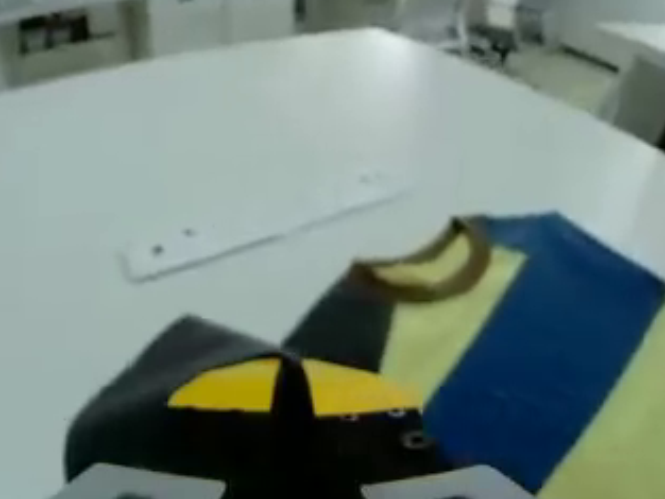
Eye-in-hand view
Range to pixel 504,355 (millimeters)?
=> 290 mm
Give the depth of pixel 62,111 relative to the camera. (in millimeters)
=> 574 mm
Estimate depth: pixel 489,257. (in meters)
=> 0.371 m
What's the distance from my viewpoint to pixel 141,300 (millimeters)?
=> 314 mm
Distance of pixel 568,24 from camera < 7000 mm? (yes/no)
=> Yes
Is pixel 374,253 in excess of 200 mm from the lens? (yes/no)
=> Yes
